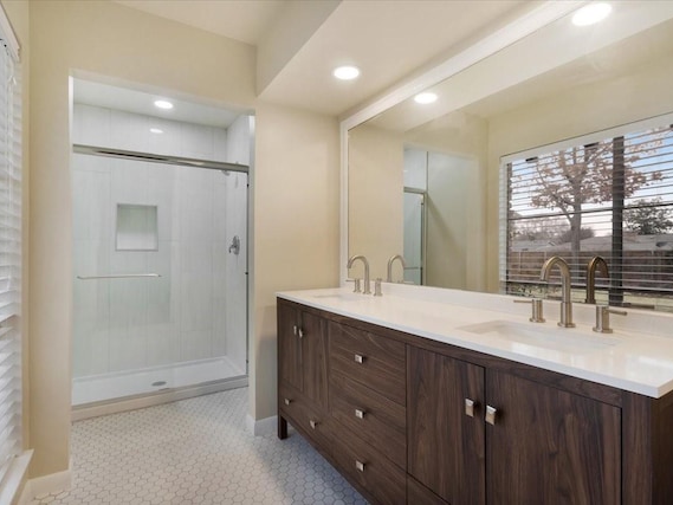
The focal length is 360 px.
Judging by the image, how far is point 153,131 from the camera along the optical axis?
333 centimetres

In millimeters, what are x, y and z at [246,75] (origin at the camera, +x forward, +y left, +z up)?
(2265, 571, 1123)

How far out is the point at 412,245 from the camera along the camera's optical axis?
2.09 metres

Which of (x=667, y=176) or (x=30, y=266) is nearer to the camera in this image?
(x=667, y=176)

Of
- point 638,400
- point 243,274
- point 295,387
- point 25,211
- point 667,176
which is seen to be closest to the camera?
point 638,400

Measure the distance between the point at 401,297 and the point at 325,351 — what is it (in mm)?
604

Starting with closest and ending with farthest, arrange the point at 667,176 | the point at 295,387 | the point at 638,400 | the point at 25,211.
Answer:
the point at 638,400
the point at 667,176
the point at 25,211
the point at 295,387

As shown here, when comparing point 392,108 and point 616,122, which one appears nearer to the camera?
point 616,122

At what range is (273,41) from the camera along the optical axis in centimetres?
205

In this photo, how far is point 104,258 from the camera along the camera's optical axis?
124 inches

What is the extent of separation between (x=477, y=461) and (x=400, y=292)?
1.15m

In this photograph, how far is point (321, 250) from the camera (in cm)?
253

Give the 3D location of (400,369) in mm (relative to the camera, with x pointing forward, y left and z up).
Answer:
(1318, -232, -427)

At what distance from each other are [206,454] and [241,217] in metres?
1.93

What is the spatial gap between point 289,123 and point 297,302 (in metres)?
1.22

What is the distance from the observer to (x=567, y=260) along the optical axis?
1373mm

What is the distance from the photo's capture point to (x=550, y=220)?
1443mm

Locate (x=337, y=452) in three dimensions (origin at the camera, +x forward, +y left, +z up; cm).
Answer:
(165, 0, -92)

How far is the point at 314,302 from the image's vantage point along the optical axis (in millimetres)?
1865

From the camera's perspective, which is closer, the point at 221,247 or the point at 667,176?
the point at 667,176

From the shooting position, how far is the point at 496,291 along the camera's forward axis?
1.62 m

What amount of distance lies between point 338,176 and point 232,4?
119 centimetres

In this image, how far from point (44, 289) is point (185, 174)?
1.94 metres
